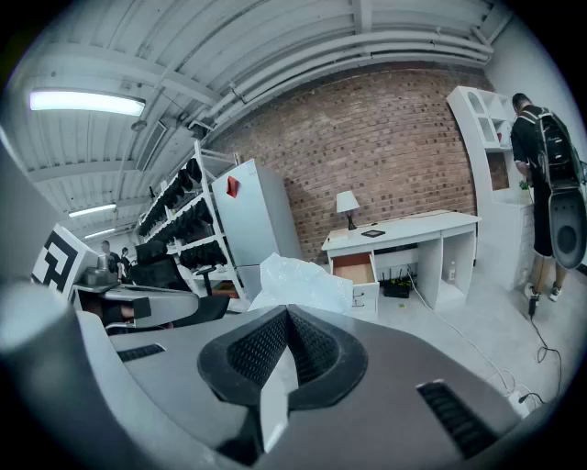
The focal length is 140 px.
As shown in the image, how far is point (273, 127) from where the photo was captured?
139.8cm

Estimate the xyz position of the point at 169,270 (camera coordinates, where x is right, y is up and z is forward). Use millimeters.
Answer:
(-1172, -327, 1038)

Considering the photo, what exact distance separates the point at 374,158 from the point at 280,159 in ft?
3.33

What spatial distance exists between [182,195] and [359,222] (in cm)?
198.2

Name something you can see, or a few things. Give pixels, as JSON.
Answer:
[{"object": "backpack", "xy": [541, 157]}]

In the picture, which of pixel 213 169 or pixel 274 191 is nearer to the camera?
pixel 274 191

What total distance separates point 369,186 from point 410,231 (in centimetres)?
67.5

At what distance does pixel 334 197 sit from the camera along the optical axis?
1390mm

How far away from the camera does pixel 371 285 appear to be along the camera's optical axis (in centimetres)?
70.0

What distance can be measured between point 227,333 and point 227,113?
2142 millimetres

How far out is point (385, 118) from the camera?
996mm

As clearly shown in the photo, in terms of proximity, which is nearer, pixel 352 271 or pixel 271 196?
pixel 352 271

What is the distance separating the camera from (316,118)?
1.23 metres

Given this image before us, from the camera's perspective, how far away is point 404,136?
3.211ft

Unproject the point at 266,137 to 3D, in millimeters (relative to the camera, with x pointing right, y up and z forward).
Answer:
(-321, 1192, 1458)

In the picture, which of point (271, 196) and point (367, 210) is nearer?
point (271, 196)

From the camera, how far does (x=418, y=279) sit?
108.2 cm

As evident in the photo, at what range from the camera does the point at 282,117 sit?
133.4 cm
